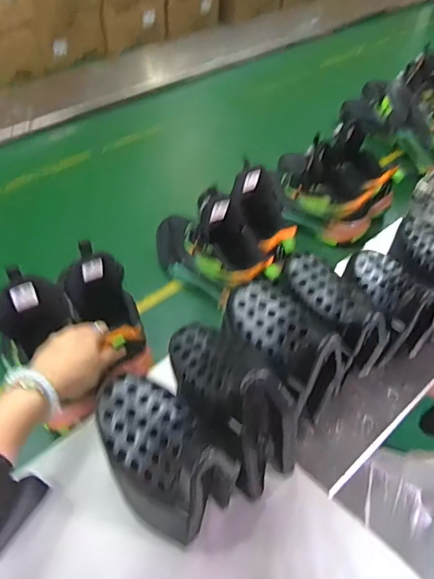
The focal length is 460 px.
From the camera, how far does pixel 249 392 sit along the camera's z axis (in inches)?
14.65

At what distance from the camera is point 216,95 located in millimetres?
1330

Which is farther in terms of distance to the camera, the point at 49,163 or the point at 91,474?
the point at 49,163

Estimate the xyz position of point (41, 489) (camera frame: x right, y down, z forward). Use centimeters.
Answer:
(-16.2, 18.5, 42.2)

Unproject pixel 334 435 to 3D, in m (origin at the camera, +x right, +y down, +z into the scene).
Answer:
(0.149, 0.186, 0.580)

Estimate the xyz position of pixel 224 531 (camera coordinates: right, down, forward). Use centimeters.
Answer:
(0.7, 24.4, 45.9)

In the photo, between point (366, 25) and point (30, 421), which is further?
point (366, 25)

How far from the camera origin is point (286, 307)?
0.52 meters

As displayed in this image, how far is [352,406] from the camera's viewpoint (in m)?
0.61

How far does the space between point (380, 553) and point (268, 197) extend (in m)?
0.54

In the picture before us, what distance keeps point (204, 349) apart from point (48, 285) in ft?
0.85

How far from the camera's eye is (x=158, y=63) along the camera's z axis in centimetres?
173.7

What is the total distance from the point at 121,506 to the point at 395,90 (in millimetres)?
917

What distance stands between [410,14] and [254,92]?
777 millimetres

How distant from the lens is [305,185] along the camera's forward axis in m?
0.83

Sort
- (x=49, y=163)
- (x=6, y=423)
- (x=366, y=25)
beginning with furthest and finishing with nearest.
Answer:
(x=366, y=25), (x=49, y=163), (x=6, y=423)

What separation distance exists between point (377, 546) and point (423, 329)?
29.4 cm

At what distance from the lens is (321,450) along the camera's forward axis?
0.57 m

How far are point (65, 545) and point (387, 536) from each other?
18.01 inches

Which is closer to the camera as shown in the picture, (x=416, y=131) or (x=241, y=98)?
(x=416, y=131)

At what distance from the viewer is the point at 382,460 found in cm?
79.2

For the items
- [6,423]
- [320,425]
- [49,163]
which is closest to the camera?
[6,423]

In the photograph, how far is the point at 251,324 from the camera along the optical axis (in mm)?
521
